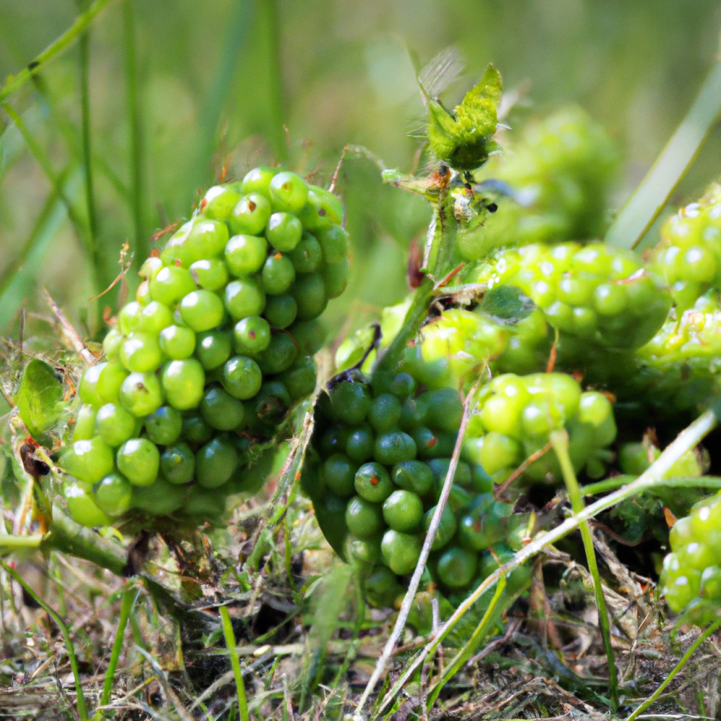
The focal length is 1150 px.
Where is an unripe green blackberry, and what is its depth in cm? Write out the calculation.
Position in the image: (209, 352)
Opposite edges: (91, 525), (307, 184)
Apparent span = sqrt((307 - 91)^2 + (525 - 184)^2) = 404 px
Physical span: about 2.9 cm
Distance = focal length * physical span / apparent span = 1150 * 2.9 / 404 = 8.3 cm
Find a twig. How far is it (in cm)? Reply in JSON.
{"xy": [70, 331], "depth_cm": 9.9}
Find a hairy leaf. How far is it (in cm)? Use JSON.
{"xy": [39, 396], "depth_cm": 9.2}
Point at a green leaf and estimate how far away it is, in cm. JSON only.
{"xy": [466, 124], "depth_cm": 8.5}
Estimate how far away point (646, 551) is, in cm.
9.4
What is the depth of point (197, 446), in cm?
8.6
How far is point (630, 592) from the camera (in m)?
0.090
